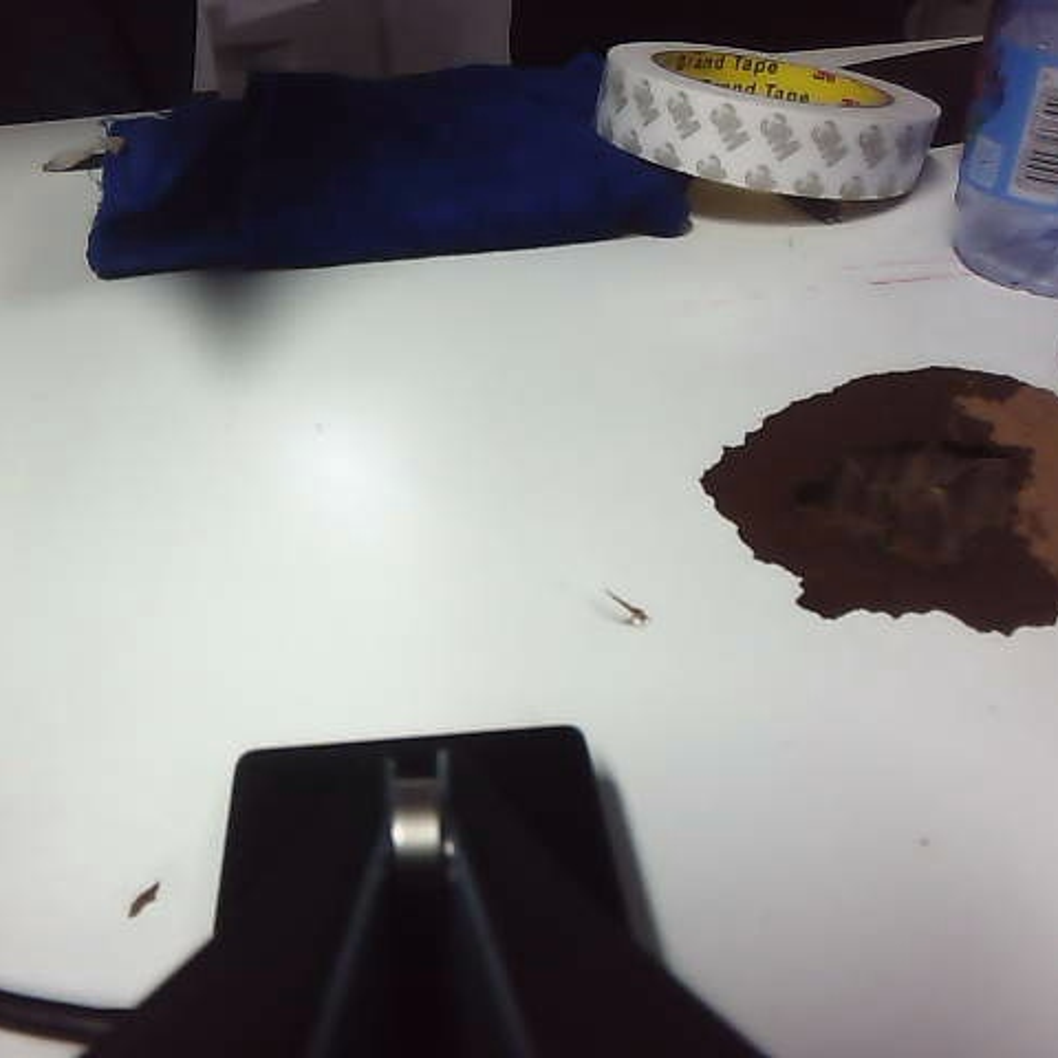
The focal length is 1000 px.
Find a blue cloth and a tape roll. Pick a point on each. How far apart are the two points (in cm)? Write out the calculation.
Blue cloth: pixel (322, 170), depth ≈ 34.4 cm
Tape roll: pixel (763, 122), depth ≈ 30.8 cm
Offset in the image plane ≈ 13.7 cm
Depth offset = 34.4 - 30.8 = 3.6 cm
Straight-line distance = √(offset in the image plane² + depth offset²) = √(13.7² + 3.6²) = 14.2 cm
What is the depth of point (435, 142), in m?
0.351
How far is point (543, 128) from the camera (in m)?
0.350
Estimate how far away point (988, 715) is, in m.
0.170
